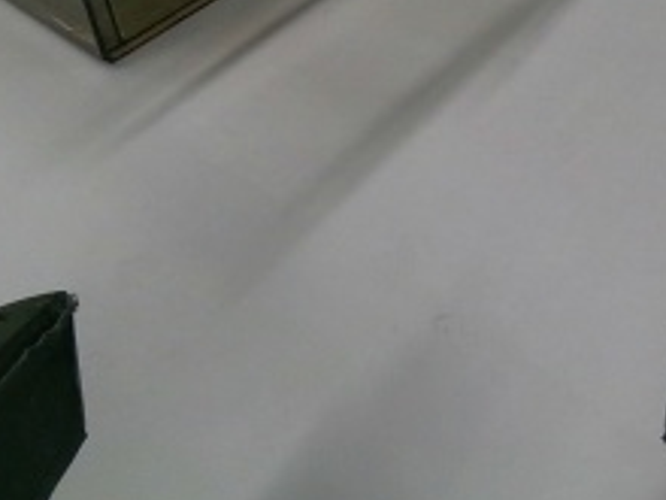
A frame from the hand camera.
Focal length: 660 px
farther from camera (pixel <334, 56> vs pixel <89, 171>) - pixel <334, 56>
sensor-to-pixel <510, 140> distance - 0.214 m
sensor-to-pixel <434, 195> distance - 0.202 m
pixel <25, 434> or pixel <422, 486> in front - pixel <25, 434>
